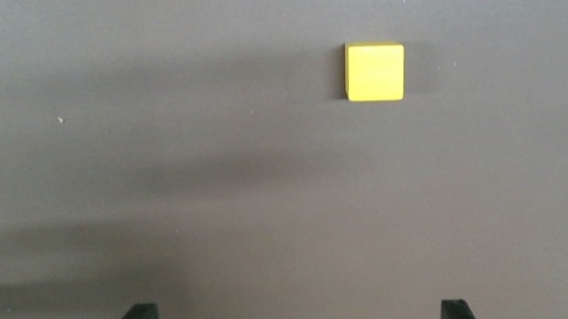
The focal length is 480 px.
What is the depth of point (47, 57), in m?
0.463
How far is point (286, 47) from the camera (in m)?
0.466
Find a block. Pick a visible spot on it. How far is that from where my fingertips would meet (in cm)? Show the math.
Where the fingertips would meet: at (300, 309), depth ≈ 16.4 cm
Block: at (376, 72), depth ≈ 42.9 cm
Ahead = object depth − fingertip depth = 42.9 − 16.4 = 26.5 cm
Right of the fingertips ≈ 5.1 cm
Down from the fingertips ≈ -11.6 cm
Total distance = √(ahead² + right² + down²) = √(26.5² + 5.1² + (-11.6)²) = 29.4 cm
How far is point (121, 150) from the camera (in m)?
0.489
